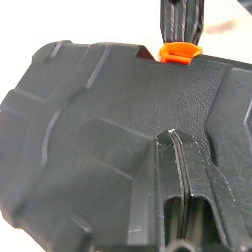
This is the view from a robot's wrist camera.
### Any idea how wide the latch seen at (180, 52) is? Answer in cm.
1.3 cm

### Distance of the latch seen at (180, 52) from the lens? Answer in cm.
13.3 cm

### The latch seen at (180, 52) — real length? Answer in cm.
2.6 cm

